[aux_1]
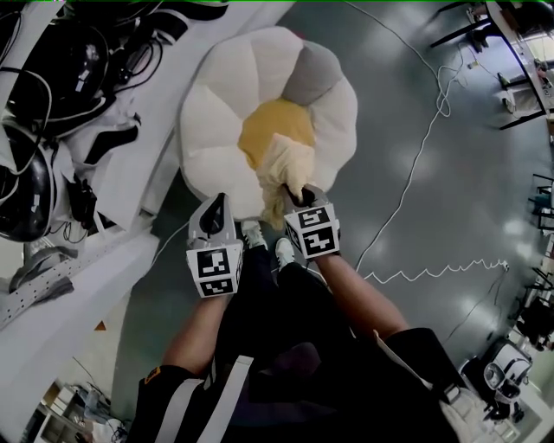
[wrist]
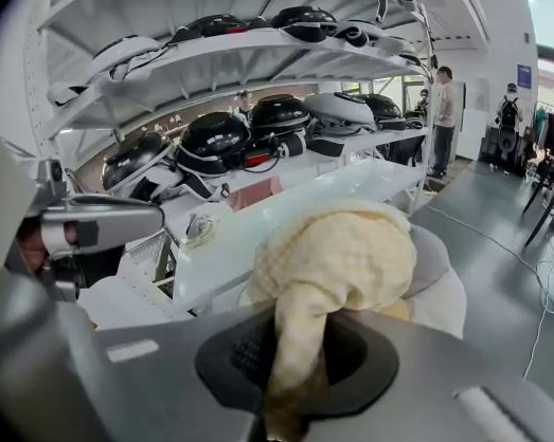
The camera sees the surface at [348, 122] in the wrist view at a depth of sixty-four centimetres.
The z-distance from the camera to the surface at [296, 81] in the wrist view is eighty-seven centimetres.
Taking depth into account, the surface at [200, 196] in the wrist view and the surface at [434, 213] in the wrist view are one hundred seventy-five centimetres apart.
